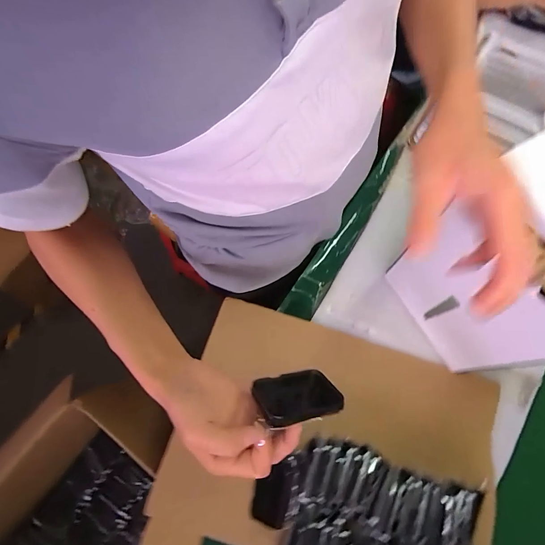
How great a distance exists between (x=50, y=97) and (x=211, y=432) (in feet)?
0.876

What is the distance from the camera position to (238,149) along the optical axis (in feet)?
0.751

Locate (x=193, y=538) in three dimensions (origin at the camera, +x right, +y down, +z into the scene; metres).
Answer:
(-0.117, 0.394, 0.493)

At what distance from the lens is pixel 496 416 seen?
1.836ft

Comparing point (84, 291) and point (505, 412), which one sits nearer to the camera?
point (84, 291)

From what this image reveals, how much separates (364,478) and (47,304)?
1.570 meters

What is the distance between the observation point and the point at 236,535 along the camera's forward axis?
497mm

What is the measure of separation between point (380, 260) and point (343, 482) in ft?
1.287

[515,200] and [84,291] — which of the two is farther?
[84,291]

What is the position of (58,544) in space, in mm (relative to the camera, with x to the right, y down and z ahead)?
(-498, 635, 774)

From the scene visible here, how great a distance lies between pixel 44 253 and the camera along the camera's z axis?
1.161 feet

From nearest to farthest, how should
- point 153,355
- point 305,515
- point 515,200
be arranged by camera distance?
point 515,200, point 153,355, point 305,515

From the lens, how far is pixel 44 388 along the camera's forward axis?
1.416 meters

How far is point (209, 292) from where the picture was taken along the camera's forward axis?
1495 millimetres

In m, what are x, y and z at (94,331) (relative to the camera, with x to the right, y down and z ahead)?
(-0.879, 0.292, 1.635)

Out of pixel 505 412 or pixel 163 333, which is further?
pixel 505 412

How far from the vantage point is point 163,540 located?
48.0cm

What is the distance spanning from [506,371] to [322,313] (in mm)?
338

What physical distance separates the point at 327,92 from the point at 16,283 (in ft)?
5.336

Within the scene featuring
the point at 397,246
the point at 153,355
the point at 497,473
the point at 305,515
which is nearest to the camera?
the point at 153,355

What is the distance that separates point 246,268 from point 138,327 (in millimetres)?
179

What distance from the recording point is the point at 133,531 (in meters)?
0.738

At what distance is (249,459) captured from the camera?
0.302 metres
